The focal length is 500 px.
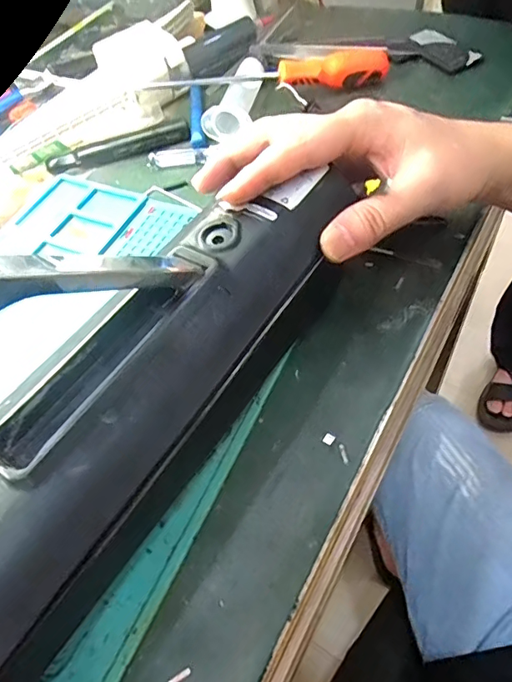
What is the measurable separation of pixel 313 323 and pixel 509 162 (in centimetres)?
13.8

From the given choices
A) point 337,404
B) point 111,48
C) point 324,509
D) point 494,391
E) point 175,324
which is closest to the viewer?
point 175,324

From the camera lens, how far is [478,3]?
71.3 cm

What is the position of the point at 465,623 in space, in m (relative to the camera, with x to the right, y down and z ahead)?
(0.189, 0.254, 0.447)

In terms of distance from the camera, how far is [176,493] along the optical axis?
9.77 inches

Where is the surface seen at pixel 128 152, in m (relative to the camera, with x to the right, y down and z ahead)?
(-0.108, -0.159, 0.420)

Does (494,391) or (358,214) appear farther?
(494,391)

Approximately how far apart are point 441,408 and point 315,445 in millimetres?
320

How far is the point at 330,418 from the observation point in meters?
0.263

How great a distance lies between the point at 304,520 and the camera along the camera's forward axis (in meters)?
0.235

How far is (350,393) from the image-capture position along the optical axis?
272mm

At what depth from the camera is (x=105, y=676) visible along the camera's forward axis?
0.205 m

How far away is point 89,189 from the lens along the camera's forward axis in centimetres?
39.9

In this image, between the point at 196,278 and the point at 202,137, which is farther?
the point at 202,137

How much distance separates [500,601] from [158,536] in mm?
349

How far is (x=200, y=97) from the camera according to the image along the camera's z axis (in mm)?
455

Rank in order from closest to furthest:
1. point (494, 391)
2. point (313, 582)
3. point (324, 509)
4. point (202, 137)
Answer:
point (324, 509), point (313, 582), point (202, 137), point (494, 391)

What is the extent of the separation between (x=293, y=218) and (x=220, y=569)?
17.1 centimetres

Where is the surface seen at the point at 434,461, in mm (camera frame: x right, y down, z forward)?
(177, 119, 492)

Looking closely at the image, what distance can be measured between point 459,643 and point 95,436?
431mm

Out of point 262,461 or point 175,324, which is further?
point 262,461

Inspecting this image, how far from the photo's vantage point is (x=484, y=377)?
113.0 centimetres

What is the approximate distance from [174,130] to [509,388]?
89.9cm
